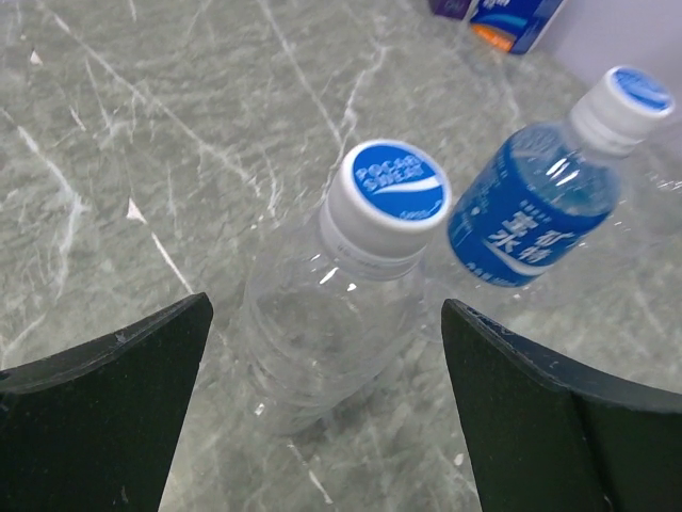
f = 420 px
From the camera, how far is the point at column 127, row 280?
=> 29.1 cm
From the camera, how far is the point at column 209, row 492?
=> 23.8 cm
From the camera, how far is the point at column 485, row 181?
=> 21.7 cm
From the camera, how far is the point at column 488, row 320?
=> 11.9 cm
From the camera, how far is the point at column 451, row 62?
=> 53.0 cm
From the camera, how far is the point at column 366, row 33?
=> 52.0 cm
